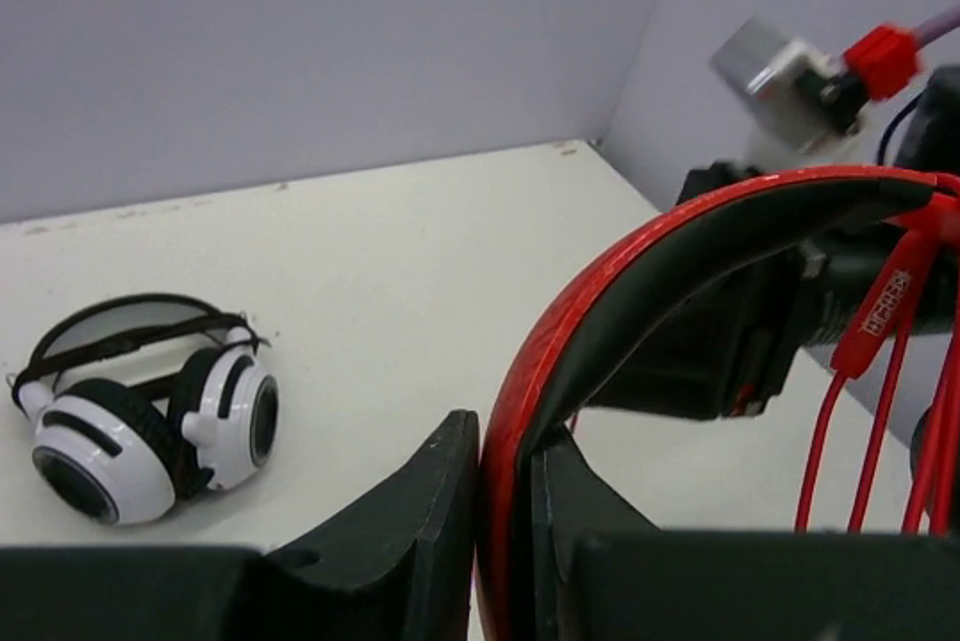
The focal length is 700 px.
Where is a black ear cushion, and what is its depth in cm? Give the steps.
Position in the image: (111, 395)
Endpoints: (86, 381), (179, 455)
Size in pixels = sqrt((179 - 86)^2 + (455 - 381)^2) = 119 px
Real size ≈ 7.3 cm
Distance = focal length * real size / size in pixels = 700 * 7.3 / 119 = 42.9 cm
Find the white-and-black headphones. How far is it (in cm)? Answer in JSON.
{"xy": [120, 461], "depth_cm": 41.1}
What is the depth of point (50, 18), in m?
0.53
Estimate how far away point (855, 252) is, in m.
0.29
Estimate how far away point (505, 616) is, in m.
0.11
